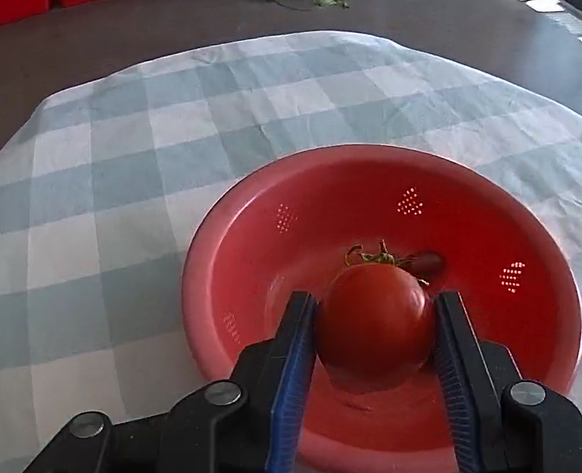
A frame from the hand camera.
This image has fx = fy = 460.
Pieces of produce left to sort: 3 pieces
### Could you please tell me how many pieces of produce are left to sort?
3 pieces

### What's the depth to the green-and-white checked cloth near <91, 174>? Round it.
Around 14 inches

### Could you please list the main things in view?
Tomato, colander, small dark fruit, checked cloth, gripper fingers

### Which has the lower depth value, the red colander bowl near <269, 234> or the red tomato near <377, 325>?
The red tomato

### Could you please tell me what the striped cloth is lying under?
The cloth is checked rather than striped, and it lies under the colander.

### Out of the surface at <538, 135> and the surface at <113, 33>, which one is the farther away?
The surface at <113, 33>

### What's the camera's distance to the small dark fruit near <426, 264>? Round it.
Around 11 inches

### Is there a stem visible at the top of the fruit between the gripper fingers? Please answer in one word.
Yes

